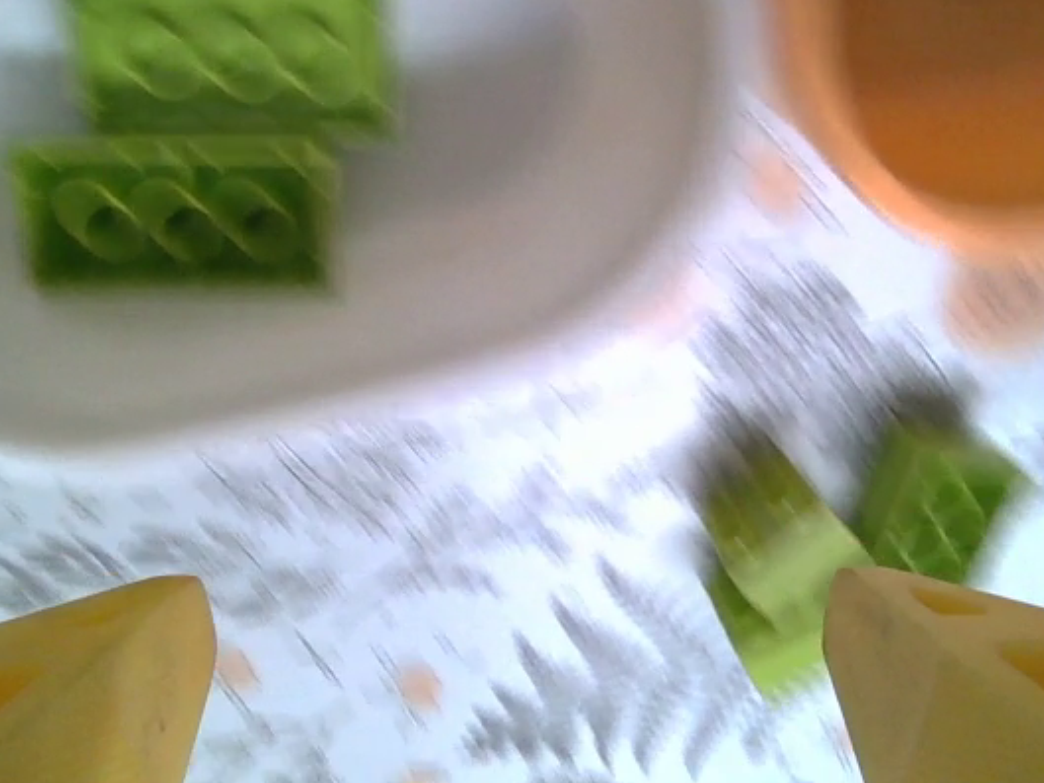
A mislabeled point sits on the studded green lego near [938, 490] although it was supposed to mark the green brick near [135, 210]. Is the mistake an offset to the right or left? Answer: right
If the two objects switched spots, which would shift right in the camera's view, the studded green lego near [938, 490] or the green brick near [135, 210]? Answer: the green brick
